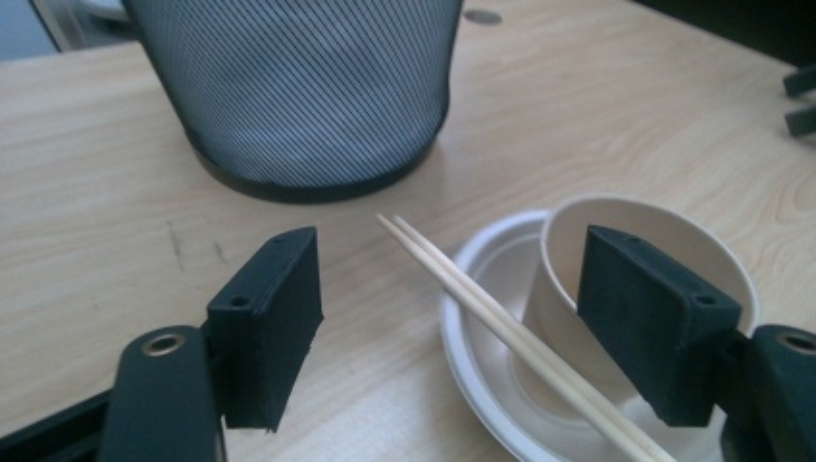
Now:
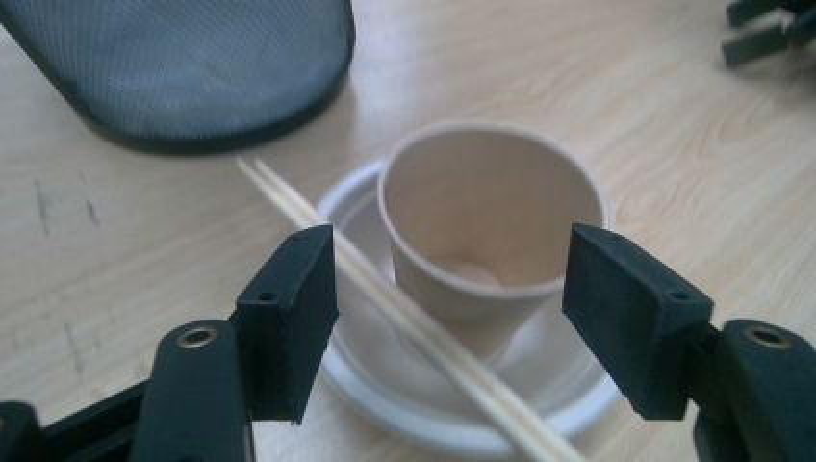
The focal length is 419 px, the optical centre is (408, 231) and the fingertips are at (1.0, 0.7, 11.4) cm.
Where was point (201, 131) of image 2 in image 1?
[315, 181]
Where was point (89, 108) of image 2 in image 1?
[211, 156]
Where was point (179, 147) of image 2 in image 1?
[294, 195]
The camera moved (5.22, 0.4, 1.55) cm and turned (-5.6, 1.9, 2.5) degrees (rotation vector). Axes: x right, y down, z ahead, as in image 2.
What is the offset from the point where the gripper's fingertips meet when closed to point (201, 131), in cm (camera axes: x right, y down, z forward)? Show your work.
Same point in image 1: (315, 181)
Lens distortion: small
Corrected for the turn = (315, 181) rotated by (5.6, -1.9, -2.5) degrees = (296, 143)
Disparity in x = 296 - 201 = 95 px
Pixels from centre = 296 - 408 = -112 px
Depth = (focal length * move right - pixels from centre * move ahead) / disparity = (419 * 5.22 - (-112) * 1.55) / 95 = (2187.18 - (-173.6)) / 95 = 2360.78 / 95 = 24.9 cm
Right of the camera = (x - centre x) * depth / focal length = (201 - 408) * 24.9 / 419 = -12.3 cm
Down from the camera = (y - centre y) * depth / focal length = (131 - 231) * 24.9 / 419 = -5.9 cm
Offset = (right, down, depth) - fingertips = (-12.3, -5.9, 24.9) - (1.0, 0.7, 11.4) = (-13.3, -6.6, 13.5) cm
Would the fingertips close on that exact spot? no
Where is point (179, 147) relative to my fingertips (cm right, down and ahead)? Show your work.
Same point in image 1: (294, 195)
Lens distortion: small
Corrected for the turn = (294, 195) rotated by (5.6, -1.9, -2.5) degrees = (275, 158)
Disparity in x = 275 - 179 = 96 px
Pixels from centre = 275 - 408 = -133 px
Depth = (focal length * move right - pixels from centre * move ahead) / disparity = (419 * 5.22 - (-133) * 1.55) / 96 = (2187.18 - (-206.15)) / 96 = 2393.33 / 96 = 24.9 cm
Right of the camera ~ -13.7 cm
Down from the camera ~ -5.1 cm
Offset = (right, down, depth) - fingertips = (-13.7, -5.1, 24.9) - (1.0, 0.7, 11.4) = (-14.7, -5.8, 13.5) cm
Would the fingertips close on that exact spot? no
